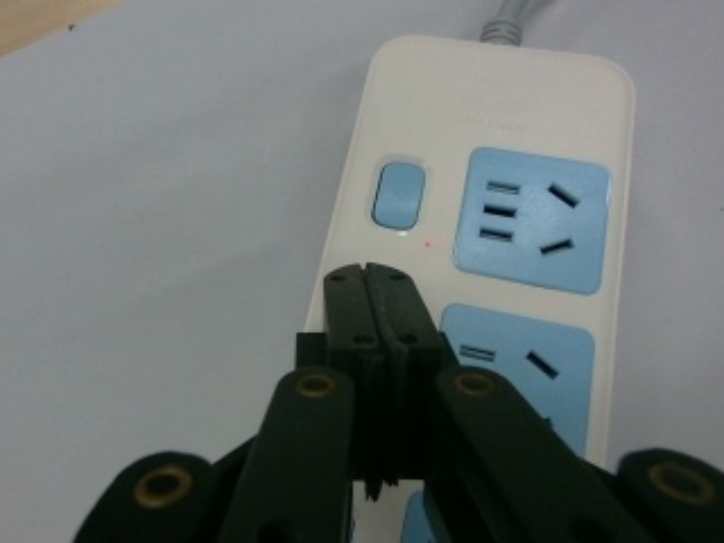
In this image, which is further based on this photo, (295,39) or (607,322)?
(295,39)

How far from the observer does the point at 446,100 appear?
13.3 cm

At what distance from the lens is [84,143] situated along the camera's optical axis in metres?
0.169

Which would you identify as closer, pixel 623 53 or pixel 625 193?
pixel 625 193

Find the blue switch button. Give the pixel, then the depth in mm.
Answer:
[399,195], 126 mm

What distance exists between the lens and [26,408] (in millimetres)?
143

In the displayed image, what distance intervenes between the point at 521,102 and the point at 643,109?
0.191 feet

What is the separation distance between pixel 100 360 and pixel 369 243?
0.305 ft

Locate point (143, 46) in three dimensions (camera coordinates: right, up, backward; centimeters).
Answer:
(-8.4, 8.6, -18.1)

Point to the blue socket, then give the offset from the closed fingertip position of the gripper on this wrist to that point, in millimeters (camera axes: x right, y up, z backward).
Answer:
[532, 218], offset (41, 20, -9)

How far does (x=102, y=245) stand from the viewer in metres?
0.157

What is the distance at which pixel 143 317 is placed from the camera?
150mm

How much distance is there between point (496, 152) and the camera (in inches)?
5.04

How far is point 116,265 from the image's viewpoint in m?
0.155

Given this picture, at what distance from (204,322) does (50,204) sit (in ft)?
0.239

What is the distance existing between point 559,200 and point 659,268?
49mm

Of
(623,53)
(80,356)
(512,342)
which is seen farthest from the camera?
(623,53)

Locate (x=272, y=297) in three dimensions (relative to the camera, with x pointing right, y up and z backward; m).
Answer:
(-0.028, -0.008, -0.150)

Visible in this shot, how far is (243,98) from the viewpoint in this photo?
17.2 centimetres
